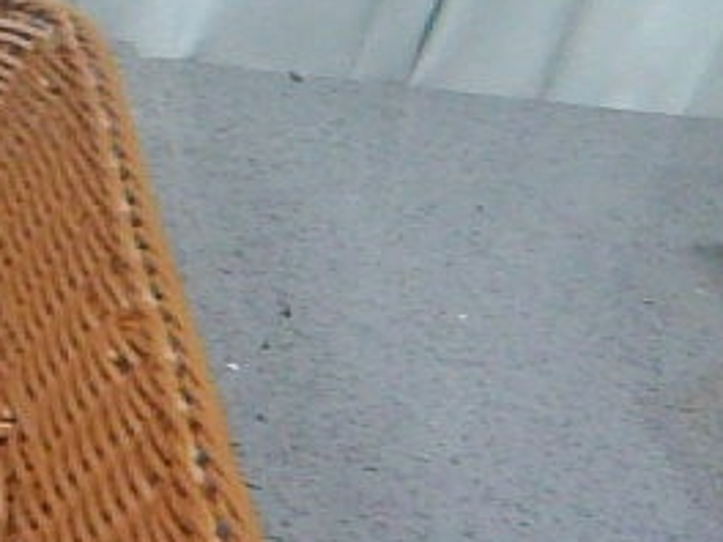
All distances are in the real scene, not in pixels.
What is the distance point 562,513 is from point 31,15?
239 millimetres

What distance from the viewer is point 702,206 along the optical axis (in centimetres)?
63.6

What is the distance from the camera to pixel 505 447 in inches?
17.61

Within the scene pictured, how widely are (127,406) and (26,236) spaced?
10.2 centimetres

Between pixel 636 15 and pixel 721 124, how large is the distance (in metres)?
0.082

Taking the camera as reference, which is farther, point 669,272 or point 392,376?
point 669,272

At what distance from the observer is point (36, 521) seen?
1.087ft

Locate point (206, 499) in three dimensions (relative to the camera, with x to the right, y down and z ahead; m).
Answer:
(-0.034, 0.050, 0.291)

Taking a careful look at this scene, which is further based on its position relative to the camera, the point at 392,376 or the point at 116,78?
the point at 392,376

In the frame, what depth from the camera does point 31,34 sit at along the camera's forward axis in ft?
1.489

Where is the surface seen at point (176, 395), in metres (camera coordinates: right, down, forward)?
(-0.043, 0.029, 0.314)

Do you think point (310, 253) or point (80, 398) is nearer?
point (80, 398)

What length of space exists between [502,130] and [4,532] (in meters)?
0.371

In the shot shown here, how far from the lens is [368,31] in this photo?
2.067 feet

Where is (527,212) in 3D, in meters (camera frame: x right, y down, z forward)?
(0.071, -0.025, 0.585)

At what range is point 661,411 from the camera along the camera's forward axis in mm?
490

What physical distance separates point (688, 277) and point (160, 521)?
33.6 centimetres

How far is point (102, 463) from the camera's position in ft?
1.067

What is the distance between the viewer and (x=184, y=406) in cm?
31.3

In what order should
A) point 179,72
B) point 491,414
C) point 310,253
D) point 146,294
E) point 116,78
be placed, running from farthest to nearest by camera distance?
point 179,72 → point 310,253 → point 491,414 → point 116,78 → point 146,294

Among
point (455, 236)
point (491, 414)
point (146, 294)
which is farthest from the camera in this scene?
point (455, 236)

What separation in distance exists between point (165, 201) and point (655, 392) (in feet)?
0.646

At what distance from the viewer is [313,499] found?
0.399m
